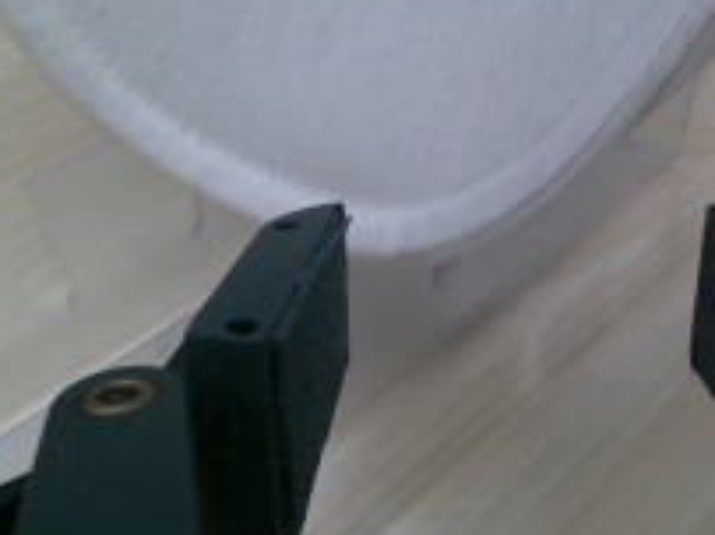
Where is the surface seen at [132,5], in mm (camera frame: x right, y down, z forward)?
(-47, -56, 171)

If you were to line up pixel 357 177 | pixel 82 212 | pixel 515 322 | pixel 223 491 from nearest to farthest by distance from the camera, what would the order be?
pixel 223 491
pixel 357 177
pixel 82 212
pixel 515 322

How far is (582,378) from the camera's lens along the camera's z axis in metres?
0.21

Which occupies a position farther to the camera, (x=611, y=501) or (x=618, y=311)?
(x=618, y=311)

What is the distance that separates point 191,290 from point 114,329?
0.03 metres

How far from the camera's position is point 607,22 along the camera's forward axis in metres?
0.13

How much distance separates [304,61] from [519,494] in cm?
12.0

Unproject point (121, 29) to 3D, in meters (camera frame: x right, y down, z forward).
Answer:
(-0.049, -0.051, 0.172)

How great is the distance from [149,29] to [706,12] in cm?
11.4

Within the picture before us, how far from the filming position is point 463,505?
0.646 feet

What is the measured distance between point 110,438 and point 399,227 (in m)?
0.10

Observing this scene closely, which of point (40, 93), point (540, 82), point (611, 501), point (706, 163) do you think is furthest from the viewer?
point (40, 93)

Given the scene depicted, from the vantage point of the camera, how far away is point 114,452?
0.07 m

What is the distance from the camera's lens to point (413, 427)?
0.702ft

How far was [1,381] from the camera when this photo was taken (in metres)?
0.22

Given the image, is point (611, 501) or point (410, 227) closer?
point (410, 227)

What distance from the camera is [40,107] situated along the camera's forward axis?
1.091ft

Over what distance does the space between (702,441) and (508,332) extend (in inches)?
2.53

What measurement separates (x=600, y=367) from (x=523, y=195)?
9.6cm

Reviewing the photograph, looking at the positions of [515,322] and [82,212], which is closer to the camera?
[82,212]

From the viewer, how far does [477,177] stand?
5.82 inches

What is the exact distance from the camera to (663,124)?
274 mm

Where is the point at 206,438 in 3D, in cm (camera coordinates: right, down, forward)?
(-1.5, 1.7, 8.1)
